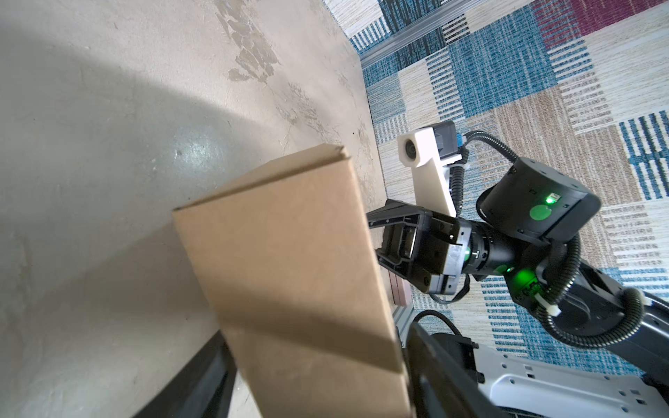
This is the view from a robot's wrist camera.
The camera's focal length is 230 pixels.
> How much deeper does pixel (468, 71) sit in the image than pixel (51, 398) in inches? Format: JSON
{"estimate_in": 21.0}
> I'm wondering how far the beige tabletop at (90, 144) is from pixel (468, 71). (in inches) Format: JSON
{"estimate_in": 31.5}
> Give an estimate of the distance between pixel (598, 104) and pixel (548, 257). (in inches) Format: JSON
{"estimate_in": 21.3}
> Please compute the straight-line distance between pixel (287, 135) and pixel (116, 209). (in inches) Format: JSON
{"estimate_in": 8.4}
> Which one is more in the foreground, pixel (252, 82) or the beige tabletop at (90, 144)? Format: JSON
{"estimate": "beige tabletop at (90, 144)"}
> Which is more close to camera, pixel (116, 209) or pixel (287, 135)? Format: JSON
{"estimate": "pixel (116, 209)"}
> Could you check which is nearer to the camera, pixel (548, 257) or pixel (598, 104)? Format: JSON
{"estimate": "pixel (548, 257)"}
